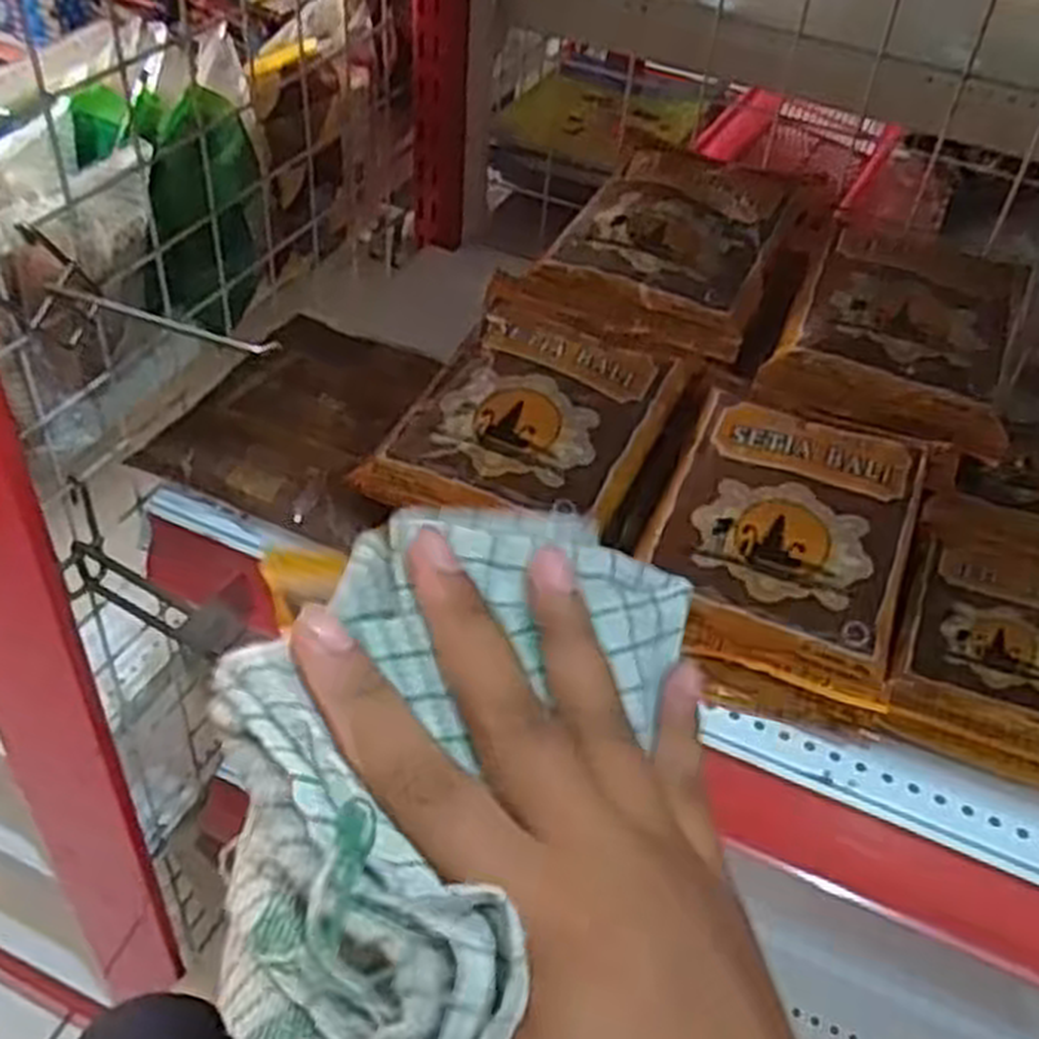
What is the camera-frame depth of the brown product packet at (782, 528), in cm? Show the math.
Edge pixels: (637, 544), (895, 622)
Real span parallel to the image plane ≈ 13.6 cm
Span in pixels = √((895 − 637)² + (622 − 544)²) = 270 px
Focal length ≈ 1050 px
Depth = focal length × real span ÷ span in pixels = 1050 × 13.6 ÷ 270 = 52.9 cm
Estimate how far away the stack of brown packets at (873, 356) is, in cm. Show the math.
Edge pixels: (755, 375), (1007, 440)
Real span parallel to the image plane ≈ 15.1 cm
Span in pixels = √((1007 − 755)² + (440 − 375)²) = 260 px
Depth = focal length × real span ÷ span in pixels = 1050 × 15.1 ÷ 260 = 61.0 cm
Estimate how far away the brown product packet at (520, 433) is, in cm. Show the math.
Edge pixels: (351, 481), (689, 370)
Real span parallel to the image plane ≈ 19.1 cm
Span in pixels = √((689 − 351)² + (481 − 370)²) = 356 px
Depth = focal length × real span ÷ span in pixels = 1050 × 19.1 ÷ 356 = 56.3 cm
